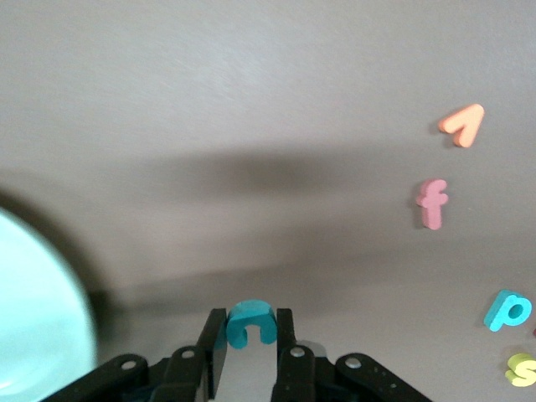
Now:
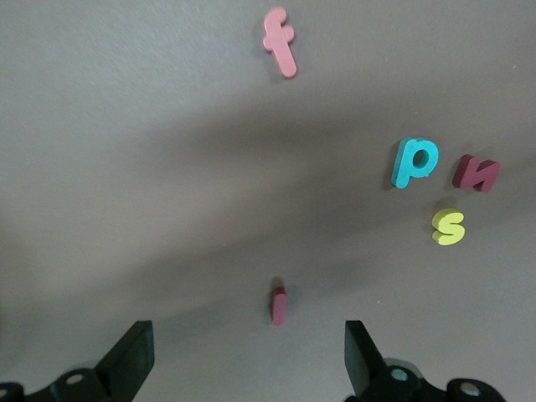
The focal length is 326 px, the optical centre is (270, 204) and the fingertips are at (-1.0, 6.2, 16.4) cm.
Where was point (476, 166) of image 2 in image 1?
out of view
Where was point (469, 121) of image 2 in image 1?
out of view
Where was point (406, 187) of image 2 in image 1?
[497, 331]
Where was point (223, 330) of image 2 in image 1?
out of view
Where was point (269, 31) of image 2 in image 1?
[429, 195]
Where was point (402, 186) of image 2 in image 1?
[494, 329]
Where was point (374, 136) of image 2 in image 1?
[480, 283]
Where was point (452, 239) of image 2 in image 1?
[525, 382]
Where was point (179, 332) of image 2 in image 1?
out of view
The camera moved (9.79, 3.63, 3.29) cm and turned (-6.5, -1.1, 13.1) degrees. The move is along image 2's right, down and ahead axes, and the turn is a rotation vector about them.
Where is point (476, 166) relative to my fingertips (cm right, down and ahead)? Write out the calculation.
Match in image 1: out of view, so can't triangulate
Estimated depth ≈ 20.6 cm
Right of the camera ≈ 13.2 cm
Down from the camera ≈ -2.5 cm
From the fingertips = (right, down, depth) - fingertips = (13.2, -2.5, 20.6) - (-1.0, 6.2, 16.4) = (14.2, -8.7, 4.2) cm
Between the fingers? no
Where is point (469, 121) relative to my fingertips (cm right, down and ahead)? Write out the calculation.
Match in image 1: out of view, so can't triangulate
Estimated depth ≈ 20.2 cm
Right of the camera ≈ 12.5 cm
Down from the camera ≈ -5.3 cm
From the fingertips = (right, down, depth) - fingertips = (12.5, -5.3, 20.2) - (-1.0, 6.2, 16.4) = (13.5, -11.5, 3.8) cm
Between the fingers? no
